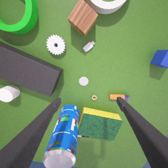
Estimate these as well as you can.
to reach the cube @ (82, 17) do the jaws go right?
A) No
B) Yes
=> A)
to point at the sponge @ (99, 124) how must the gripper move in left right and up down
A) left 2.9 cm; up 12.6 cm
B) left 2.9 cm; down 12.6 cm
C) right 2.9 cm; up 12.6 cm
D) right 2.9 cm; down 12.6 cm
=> D)
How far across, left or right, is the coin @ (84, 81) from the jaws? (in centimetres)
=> left 1.3 cm
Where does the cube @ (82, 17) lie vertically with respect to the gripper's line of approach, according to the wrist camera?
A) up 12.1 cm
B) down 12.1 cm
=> A)
